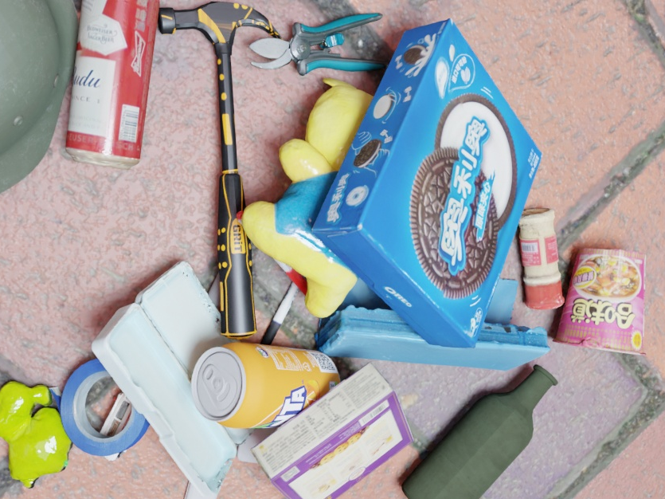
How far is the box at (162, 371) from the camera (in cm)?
70.8
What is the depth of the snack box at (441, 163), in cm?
68.1
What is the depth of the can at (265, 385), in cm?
70.7
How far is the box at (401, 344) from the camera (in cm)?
77.8
